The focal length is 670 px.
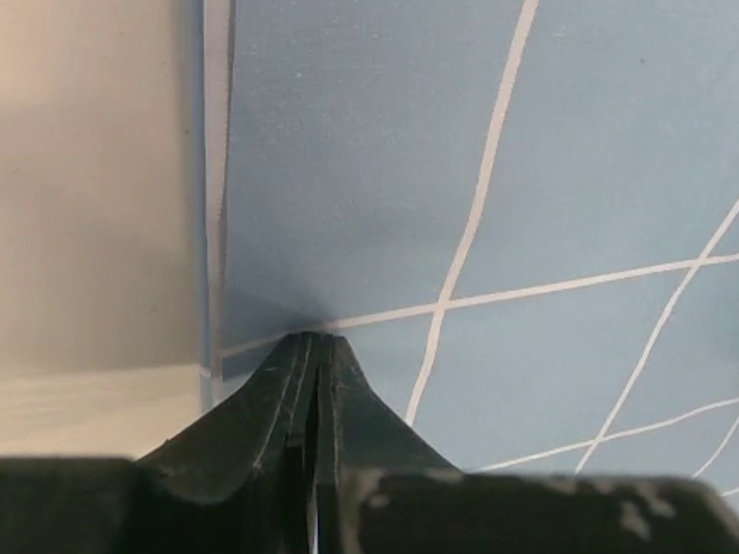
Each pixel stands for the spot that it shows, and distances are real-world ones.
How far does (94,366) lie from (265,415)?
0.054 meters

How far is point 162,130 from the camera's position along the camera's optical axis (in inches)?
4.16

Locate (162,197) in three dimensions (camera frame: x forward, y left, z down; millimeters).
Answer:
(113, 36, -14)

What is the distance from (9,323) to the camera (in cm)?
11.7

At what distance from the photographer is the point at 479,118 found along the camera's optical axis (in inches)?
5.13

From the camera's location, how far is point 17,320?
117mm

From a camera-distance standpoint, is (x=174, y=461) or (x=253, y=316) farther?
(x=253, y=316)

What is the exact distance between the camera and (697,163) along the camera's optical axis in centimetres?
16.6

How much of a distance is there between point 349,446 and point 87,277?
6.1 centimetres

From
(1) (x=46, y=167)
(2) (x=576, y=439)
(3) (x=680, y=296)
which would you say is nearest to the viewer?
(1) (x=46, y=167)

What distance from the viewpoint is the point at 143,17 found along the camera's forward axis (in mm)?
94

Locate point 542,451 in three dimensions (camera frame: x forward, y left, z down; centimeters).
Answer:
(23.1, -5.8, 5.9)

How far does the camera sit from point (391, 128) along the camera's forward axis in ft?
0.406

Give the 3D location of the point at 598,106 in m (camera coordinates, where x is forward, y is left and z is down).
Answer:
(0.141, -0.047, -0.035)

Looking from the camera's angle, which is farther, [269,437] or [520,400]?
[520,400]

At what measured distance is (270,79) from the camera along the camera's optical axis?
108mm

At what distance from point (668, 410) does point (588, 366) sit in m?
0.063

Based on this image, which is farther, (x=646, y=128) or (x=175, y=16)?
(x=646, y=128)

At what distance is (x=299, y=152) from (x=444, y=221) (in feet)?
0.128

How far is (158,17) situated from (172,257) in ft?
0.143

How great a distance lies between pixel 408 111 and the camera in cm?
12.3

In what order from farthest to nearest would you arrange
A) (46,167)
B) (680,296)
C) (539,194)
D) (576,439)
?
(576,439), (680,296), (539,194), (46,167)

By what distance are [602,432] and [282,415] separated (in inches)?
6.80
